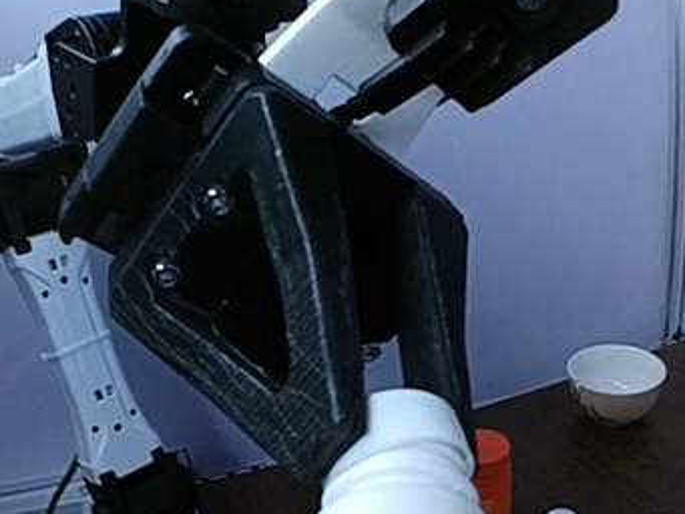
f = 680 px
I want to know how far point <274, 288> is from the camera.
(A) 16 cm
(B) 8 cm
(A)
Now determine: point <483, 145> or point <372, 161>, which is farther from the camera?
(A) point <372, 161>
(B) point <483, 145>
(B)
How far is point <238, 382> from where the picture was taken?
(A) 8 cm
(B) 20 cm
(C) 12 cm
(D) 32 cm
(C)
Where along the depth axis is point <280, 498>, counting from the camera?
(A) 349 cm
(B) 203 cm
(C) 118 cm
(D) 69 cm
(D)
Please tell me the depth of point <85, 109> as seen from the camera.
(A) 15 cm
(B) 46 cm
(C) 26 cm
(C)
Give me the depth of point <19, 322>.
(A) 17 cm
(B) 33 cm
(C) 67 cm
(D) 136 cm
(C)
